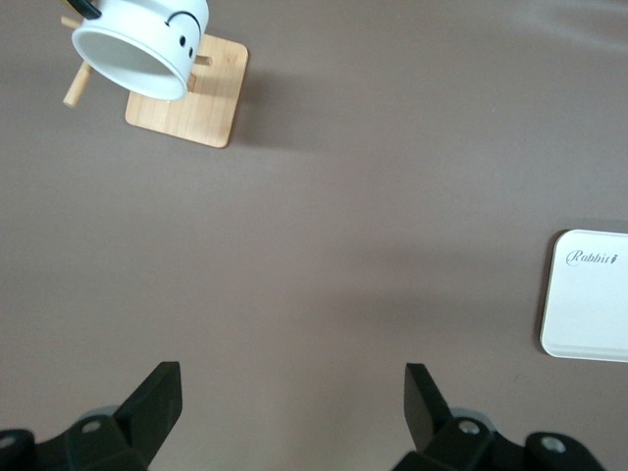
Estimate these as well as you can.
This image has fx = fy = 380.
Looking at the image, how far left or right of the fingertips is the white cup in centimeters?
Left by 12.7 cm
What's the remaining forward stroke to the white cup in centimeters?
15.0 cm
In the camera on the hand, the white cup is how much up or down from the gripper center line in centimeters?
Up by 20.4 cm
